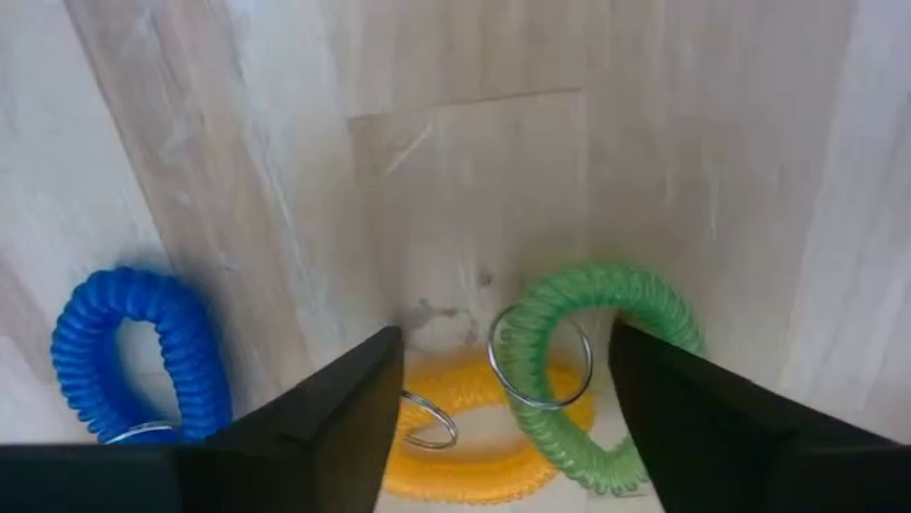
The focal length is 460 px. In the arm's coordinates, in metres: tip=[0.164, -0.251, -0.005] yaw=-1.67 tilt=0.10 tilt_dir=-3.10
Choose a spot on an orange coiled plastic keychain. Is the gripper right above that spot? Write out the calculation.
Orange coiled plastic keychain: pixel (470, 428)
Spot straight below the gripper: (501, 341)
Error right in the picture: about -0.008 m
Error up in the picture: about -0.031 m
Picture right, in the arm's axes = (cos(yaw), sin(yaw)) = (cos(-1.67), sin(-1.67)) = (-0.099, -0.995)
Picture up, in the arm's axes = (-sin(yaw), cos(yaw)) = (0.995, -0.099)
Move = error right * picture right + error up * picture up = -0.008 * (-0.099, -0.995) + (-0.031) * (0.995, -0.099) = (-0.030, 0.011) m
Target = tip + move = (0.164, -0.251) + (-0.030, 0.011) = (0.134, -0.240) m
Distance to move = sqrt((-0.030)^2 + 0.011^2) = 0.032 m
Lined up (within 0.02 m)? 0.032 >= 0.02, so no
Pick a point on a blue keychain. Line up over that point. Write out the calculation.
Blue keychain: pixel (135, 349)
Spot straight below the gripper: (501, 341)
Error right in the picture: about -0.091 m
Error up in the picture: about -0.004 m
Picture right, in the arm's axes = (cos(yaw), sin(yaw)) = (cos(-1.67), sin(-1.67)) = (-0.099, -0.995)
Picture up, in the arm's axes = (-sin(yaw), cos(yaw)) = (0.995, -0.099)
Move = error right * picture right + error up * picture up = -0.091 * (-0.099, -0.995) + (-0.004) * (0.995, -0.099) = (0.005, 0.091) m
Target = tip + move = (0.164, -0.251) + (0.005, 0.091) = (0.169, -0.160) m
Distance to move = sqrt(0.005^2 + 0.091^2) = 0.091 m
Already lined up (within 0.02 m)? 0.091 >= 0.02, so no
